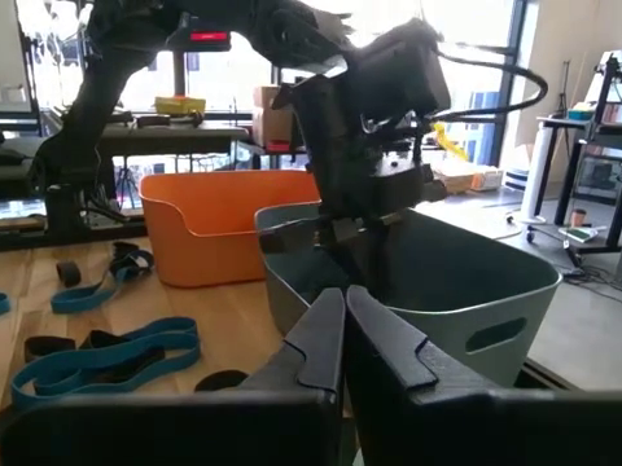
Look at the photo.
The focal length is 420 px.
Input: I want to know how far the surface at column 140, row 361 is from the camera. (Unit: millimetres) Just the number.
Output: 369
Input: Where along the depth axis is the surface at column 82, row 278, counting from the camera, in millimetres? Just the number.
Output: 544
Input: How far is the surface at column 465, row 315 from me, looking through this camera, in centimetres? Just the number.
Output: 26.2
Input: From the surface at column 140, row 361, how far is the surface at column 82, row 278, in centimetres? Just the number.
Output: 23.6
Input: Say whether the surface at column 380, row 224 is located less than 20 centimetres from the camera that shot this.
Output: no
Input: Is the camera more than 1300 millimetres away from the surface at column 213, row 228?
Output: no
